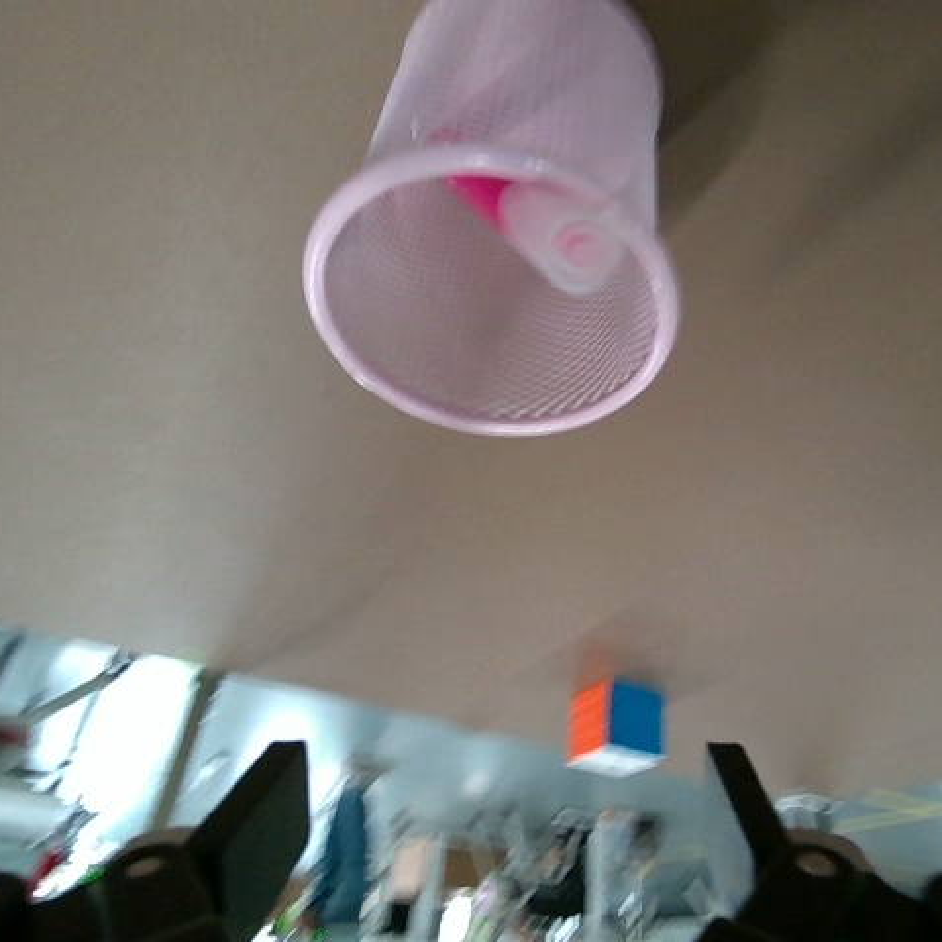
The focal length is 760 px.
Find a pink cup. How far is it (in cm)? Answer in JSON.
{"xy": [495, 256], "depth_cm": 24.0}
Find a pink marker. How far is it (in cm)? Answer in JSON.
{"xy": [542, 228], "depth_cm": 20.3}
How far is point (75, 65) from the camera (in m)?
0.233
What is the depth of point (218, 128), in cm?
24.8
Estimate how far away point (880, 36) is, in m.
0.212
